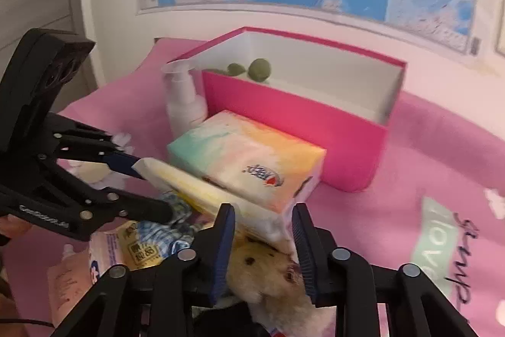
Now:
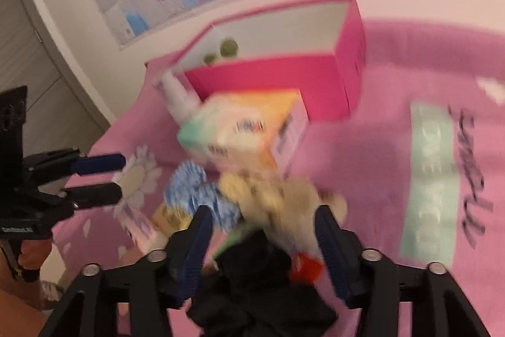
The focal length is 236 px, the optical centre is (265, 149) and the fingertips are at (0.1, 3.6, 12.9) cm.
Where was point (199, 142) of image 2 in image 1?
[194, 164]
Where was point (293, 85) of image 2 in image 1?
[321, 141]
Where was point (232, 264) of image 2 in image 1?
[205, 336]
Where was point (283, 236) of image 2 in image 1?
[270, 319]
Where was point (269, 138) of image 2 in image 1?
[283, 198]
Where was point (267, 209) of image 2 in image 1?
[262, 290]
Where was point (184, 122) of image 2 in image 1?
[181, 130]
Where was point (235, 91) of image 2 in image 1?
[251, 118]
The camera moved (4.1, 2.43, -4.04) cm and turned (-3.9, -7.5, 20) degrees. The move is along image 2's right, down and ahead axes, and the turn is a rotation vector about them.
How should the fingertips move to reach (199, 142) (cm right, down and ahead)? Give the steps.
In image 1: (194, 164)
Lens distortion: small
Corrected for the turn = (194, 164) rotated by (3.9, 7.5, -20) degrees = (233, 165)
Parallax in x = 233 − 199 = 34 px
Pixels from centre = 233 − 265 = -32 px
Depth = (focal length × move right − pixels from centre × move ahead) ÷ parallax = (236 × 4.1 − (-32) × (-4.04)) ÷ 34 = (967.6 − 129.28) ÷ 34 = 838.32 ÷ 34 = 24.7 cm
Right of the camera = (x − centre x) × depth ÷ focal length = (199 − 265) × 24.7 ÷ 236 = -6.9 cm
Down from the camera = (y − centre y) × depth ÷ focal length = (142 − 149) × 24.7 ÷ 236 = -0.7 cm
From the fingertips = (right, down, depth) − fingertips = (-6.9, -0.7, 24.7) − (0.1, 3.6, 12.9) = (-7.0, -4.3, 11.8) cm
Would the fingertips close on that exact spot? no
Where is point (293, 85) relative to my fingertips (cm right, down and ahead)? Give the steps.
In image 1: (321, 141)
Lens distortion: small
Corrected for the turn = (321, 141) rotated by (3.9, 7.5, -20) degrees = (345, 99)
Parallax in x = 345 − 293 = 52 px
Pixels from centre = 345 − 265 = 80 px
Depth = (focal length × move right − pixels from centre × move ahead) ÷ parallax = (236 × 4.1 − 80 × (-4.04)) ÷ 52 = (967.6 − (-323.2)) ÷ 52 = 1290.8 ÷ 52 = 24.8 cm
Right of the camera ≈ 3.0 cm
Down from the camera ≈ -7.0 cm
From the fingertips = (right, down, depth) − fingertips = (3.0, -7.0, 24.8) − (0.1, 3.6, 12.9) = (2.9, -10.6, 11.9) cm
Would the fingertips close on that exact spot? no
